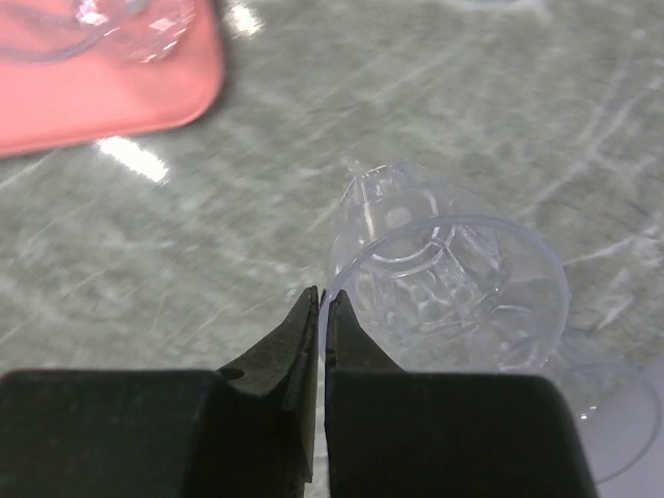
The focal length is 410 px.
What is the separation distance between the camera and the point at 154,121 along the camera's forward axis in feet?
0.773

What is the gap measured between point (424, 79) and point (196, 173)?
149 millimetres

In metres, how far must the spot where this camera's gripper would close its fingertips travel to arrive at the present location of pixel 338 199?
0.122

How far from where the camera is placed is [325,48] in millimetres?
232

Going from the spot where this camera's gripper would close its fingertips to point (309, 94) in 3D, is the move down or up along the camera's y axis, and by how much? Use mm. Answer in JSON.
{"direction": "up", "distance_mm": 108}

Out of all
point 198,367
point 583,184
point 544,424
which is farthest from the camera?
point 198,367

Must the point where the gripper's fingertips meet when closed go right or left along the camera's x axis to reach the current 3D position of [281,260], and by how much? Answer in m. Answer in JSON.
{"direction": "left", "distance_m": 0.034}

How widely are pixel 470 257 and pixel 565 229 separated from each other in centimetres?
7.5

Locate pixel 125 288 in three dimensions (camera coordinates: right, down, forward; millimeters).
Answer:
(-146, 28, 275)

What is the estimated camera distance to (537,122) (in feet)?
0.821

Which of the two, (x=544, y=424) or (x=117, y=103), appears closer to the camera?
(x=544, y=424)

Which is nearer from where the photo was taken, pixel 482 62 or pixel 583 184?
pixel 482 62

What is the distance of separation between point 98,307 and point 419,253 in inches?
8.66

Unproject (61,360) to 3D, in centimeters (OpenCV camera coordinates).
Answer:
(-20.0, 8.2, 29.1)

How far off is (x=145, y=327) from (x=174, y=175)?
0.364ft

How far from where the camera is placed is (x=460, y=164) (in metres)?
0.257

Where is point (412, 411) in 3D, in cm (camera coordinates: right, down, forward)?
(0.6, 1.3, 3.2)

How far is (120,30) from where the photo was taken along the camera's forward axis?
0.728 ft

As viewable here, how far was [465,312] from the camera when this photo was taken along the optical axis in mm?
260

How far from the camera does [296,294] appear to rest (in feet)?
0.922

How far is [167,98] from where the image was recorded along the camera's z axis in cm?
23.4

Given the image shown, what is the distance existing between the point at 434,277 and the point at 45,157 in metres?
0.249

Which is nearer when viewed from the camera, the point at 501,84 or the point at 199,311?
the point at 501,84

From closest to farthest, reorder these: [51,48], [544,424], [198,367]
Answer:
[544,424] < [51,48] < [198,367]

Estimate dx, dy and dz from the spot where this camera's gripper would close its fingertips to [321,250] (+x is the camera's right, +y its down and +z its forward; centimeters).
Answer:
(-0.7, -1.6, 12.2)

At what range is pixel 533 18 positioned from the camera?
23.1 centimetres

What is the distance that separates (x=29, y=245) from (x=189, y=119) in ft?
0.460
